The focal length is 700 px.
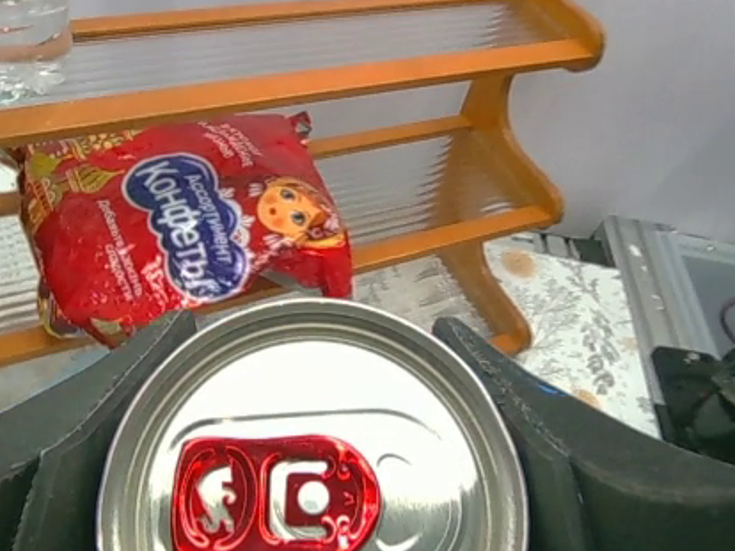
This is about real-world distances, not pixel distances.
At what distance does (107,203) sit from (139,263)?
2.14 inches

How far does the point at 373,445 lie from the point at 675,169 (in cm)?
82.3

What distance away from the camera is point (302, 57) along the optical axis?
484mm

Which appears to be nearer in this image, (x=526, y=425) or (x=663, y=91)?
(x=526, y=425)

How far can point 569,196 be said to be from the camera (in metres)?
0.85

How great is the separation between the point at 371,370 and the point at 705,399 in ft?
2.14

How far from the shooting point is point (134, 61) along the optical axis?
42.0 cm

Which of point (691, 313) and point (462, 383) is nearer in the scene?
point (462, 383)

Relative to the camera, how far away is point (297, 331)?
0.10 meters

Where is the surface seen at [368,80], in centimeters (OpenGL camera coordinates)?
(0.0, 12.3, -43.6)

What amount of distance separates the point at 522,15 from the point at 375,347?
532 millimetres

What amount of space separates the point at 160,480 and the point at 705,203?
892mm

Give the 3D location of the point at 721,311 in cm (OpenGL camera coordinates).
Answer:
(39.7, -4.0, -80.8)

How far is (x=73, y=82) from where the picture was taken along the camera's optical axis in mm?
391

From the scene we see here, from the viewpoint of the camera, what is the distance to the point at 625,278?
809 mm

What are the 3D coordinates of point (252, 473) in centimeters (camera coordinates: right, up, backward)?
(-1.4, -2.4, -8.5)

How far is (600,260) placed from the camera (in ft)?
2.74

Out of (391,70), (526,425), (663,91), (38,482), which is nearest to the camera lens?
(38,482)

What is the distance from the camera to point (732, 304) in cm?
81.9

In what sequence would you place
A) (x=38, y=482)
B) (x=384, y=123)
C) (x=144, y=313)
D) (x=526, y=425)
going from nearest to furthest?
(x=38, y=482)
(x=526, y=425)
(x=144, y=313)
(x=384, y=123)

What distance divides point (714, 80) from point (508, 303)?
12.46 inches

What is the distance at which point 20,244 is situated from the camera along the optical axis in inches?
18.73

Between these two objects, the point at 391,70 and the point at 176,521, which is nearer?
the point at 176,521
